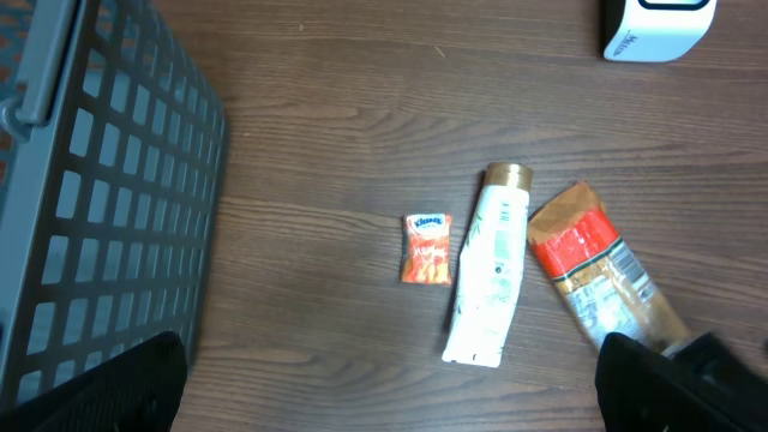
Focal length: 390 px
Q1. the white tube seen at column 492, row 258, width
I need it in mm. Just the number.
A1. 63

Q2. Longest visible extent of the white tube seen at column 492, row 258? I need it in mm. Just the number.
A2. 207

